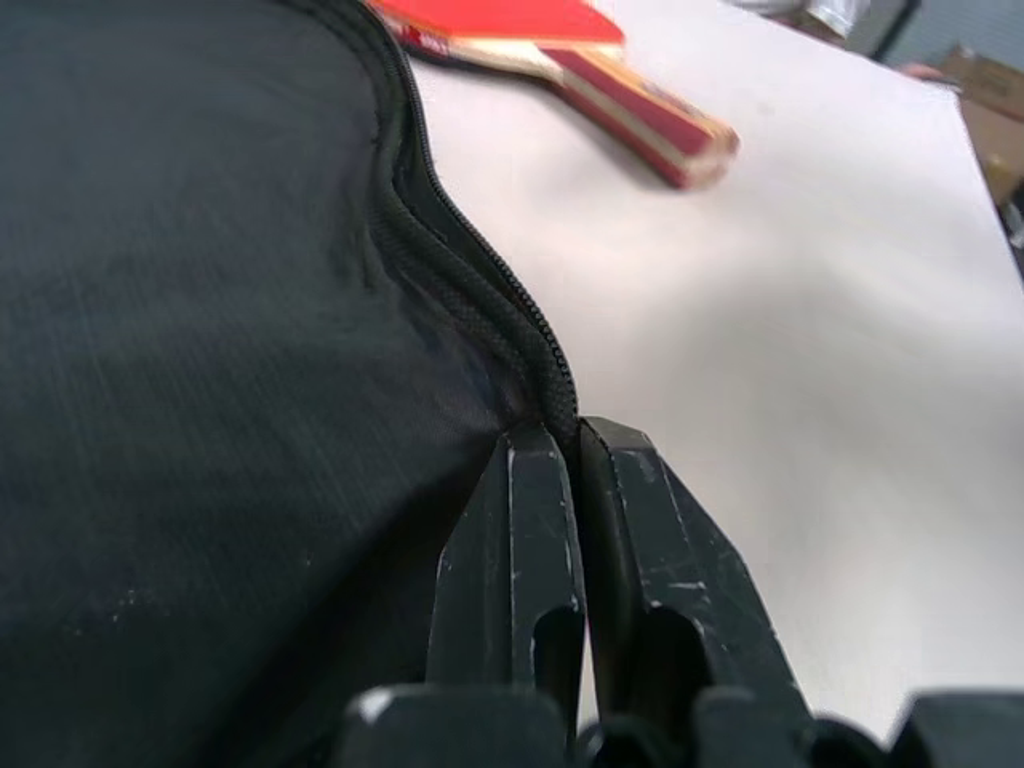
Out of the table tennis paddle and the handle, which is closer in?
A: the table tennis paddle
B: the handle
B: the handle
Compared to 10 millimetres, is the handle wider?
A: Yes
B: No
A: Yes
